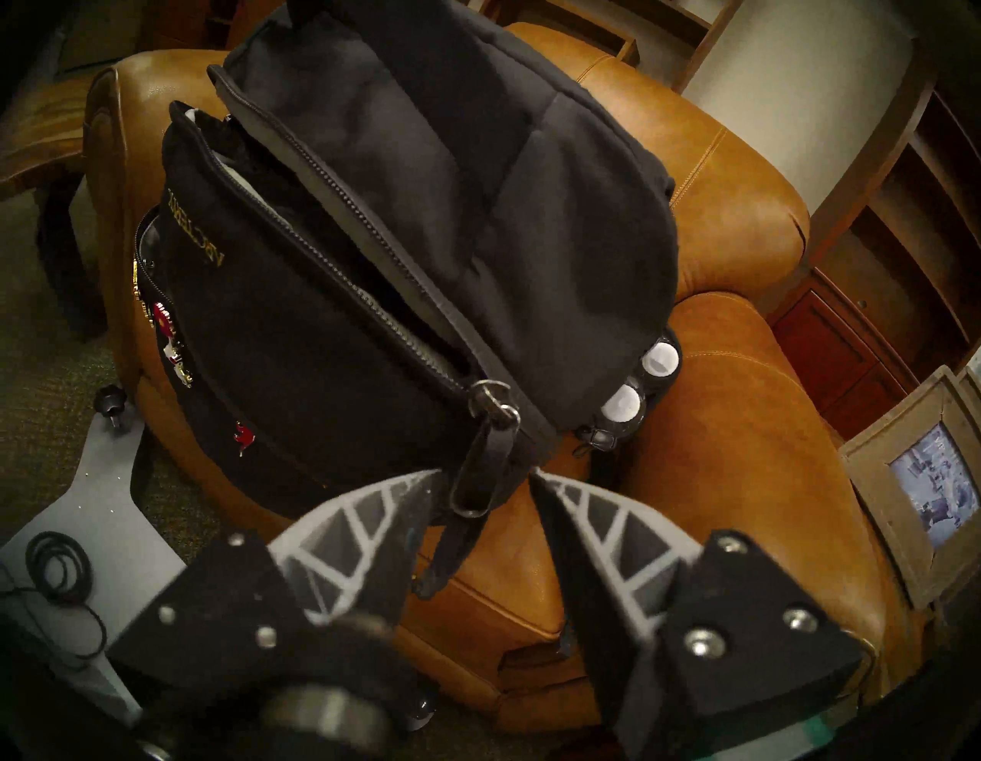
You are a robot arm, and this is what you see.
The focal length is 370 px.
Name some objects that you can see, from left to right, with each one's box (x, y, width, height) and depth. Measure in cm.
1. brown leather armchair: [84, 23, 838, 708], 31.1 cm
2. wooden bookshelf: [479, 0, 263, 93], 106.1 cm

